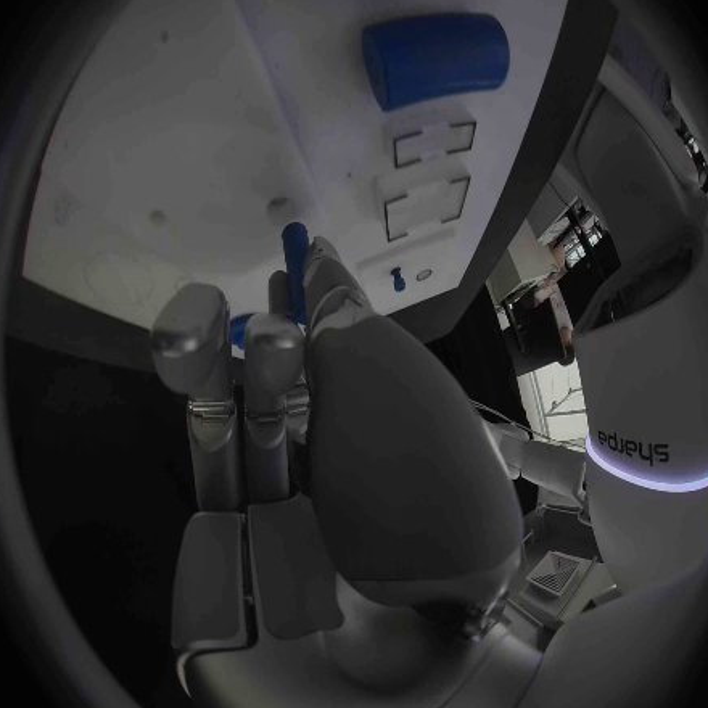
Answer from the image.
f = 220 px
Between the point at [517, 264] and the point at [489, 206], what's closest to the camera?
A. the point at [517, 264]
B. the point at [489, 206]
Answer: B.
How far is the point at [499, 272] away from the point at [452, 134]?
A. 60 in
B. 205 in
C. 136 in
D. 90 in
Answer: A.
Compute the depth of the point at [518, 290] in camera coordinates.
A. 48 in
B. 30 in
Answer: A.
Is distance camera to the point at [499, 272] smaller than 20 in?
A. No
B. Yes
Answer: A.
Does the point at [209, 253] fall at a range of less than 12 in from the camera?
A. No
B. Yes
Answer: B.
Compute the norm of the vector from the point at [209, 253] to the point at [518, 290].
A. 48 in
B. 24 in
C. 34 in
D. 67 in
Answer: D.
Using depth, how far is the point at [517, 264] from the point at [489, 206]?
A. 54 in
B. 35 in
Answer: A.
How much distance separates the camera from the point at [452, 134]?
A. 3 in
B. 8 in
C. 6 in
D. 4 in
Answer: D.
